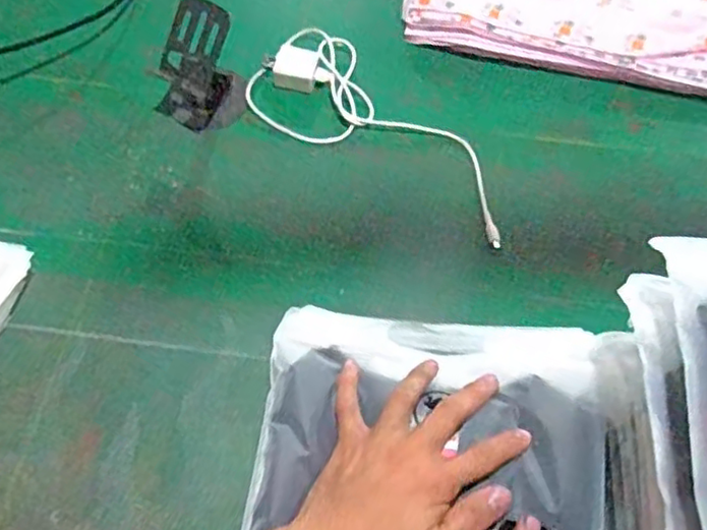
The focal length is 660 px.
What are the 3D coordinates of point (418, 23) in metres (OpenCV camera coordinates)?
(0.071, -0.262, 0.713)

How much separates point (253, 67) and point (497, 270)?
1.115ft

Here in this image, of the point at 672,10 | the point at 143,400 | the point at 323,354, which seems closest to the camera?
the point at 323,354

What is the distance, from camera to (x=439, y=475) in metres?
0.42

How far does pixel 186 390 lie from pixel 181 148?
24.4 cm

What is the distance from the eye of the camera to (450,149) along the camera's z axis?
2.123 feet

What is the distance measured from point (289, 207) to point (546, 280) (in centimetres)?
24.5

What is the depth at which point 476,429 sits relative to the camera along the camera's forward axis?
1.516 feet

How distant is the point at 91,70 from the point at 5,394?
348 mm

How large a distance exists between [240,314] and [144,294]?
0.281 feet

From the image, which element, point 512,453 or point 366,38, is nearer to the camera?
point 512,453

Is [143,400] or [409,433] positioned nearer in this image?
[409,433]

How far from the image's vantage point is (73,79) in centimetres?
69.0

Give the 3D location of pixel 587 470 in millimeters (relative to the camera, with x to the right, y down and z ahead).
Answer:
(159, 139, 449)

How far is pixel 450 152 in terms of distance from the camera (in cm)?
64.5

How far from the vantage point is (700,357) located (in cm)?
33.9

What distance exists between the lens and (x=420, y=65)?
0.76 metres

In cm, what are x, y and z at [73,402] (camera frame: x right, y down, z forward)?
(-22.5, 11.1, 53.6)

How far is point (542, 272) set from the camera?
1.950 ft

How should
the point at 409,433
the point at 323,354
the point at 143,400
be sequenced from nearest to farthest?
the point at 409,433 < the point at 323,354 < the point at 143,400

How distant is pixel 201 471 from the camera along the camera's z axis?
511mm

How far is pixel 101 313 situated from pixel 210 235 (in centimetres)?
11.5
